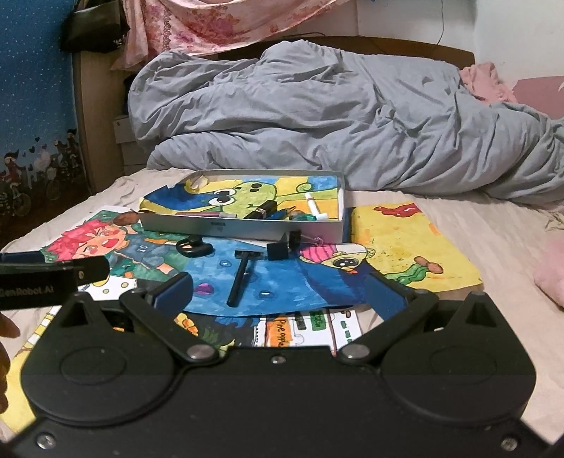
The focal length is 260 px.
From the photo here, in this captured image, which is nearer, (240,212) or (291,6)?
(240,212)

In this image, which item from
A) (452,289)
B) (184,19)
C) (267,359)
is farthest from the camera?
(184,19)

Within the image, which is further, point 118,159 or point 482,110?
point 118,159

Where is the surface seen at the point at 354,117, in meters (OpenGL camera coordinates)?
(0.191, 0.277, -0.646)

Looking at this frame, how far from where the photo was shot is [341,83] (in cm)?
69.3

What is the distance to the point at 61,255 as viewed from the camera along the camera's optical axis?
1.076 ft

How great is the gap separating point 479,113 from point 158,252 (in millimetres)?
735

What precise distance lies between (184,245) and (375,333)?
34.8 cm

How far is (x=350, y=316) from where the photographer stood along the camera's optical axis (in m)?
0.231

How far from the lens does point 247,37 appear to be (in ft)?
3.450

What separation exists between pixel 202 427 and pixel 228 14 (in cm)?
141.0

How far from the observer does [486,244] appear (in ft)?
1.123

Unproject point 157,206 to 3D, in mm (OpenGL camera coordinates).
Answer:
(-246, 28, -468)

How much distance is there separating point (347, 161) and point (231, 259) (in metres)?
0.356

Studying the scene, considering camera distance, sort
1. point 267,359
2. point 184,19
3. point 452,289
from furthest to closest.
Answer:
1. point 184,19
2. point 452,289
3. point 267,359

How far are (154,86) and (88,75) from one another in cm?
58.4

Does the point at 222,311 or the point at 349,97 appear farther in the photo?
the point at 349,97

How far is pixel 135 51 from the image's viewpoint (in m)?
0.987

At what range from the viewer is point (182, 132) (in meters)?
0.785

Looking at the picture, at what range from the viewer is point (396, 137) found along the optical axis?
0.569 m

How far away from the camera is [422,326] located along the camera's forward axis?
0.232 ft

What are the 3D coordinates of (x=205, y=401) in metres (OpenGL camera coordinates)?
(-0.015, -0.035, -0.041)

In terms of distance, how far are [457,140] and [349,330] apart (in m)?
0.503
